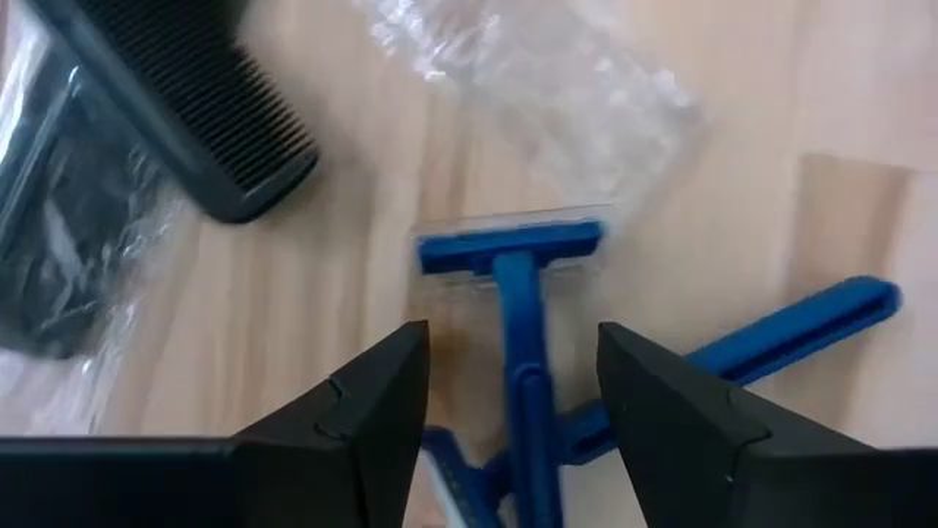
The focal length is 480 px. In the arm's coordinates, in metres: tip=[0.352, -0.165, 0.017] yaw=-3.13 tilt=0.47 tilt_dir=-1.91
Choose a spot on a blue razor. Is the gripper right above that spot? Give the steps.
Blue razor: at (512, 288)
Going straight down, the gripper lands at: (516, 350)
Error right in the picture ≈ -0.003 m
Error up in the picture ≈ 0.014 m
Picture right, in the arm's axes = (cos(yaw), sin(yaw)) = (cos(-3.13), sin(-3.13)) = (-1.000, -0.012)
Picture up, in the arm's axes = (-sin(yaw), cos(yaw)) = (0.012, -1.000)
Move = error right × picture right + error up × picture up = -0.003 × (-1.000, -0.012) + 0.014 × (0.012, -1.000) = (0.003, -0.014) m
New position = tip + move = (0.352, -0.165) + (0.003, -0.014) = (0.355, -0.179) m
Distance to move = √(0.003² + (-0.014)²) = 0.014 m
Lined up (within 0.02 m)? 0.014 < 0.02, so yes
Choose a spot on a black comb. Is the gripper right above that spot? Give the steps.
Black comb: at (192, 88)
Going straight down, the gripper lands at: (516, 350)
Error right in the picture ≈ -0.068 m
Error up in the picture ≈ 0.054 m
Picture right, in the arm's axes = (cos(yaw), sin(yaw)) = (cos(-3.13), sin(-3.13)) = (-1.000, -0.012)
Picture up, in the arm's axes = (-sin(yaw), cos(yaw)) = (0.012, -1.000)
Move = error right × picture right + error up × picture up = -0.068 × (-1.000, -0.012) + 0.054 × (0.012, -1.000) = (0.069, -0.053) m
New position = tip + move = (0.352, -0.165) + (0.069, -0.053) = (0.421, -0.218) m
Distance to move = √(0.069² + (-0.053)²) = 0.087 m
Lined up (within 0.02 m)? 0.087 ≥ 0.02, so no
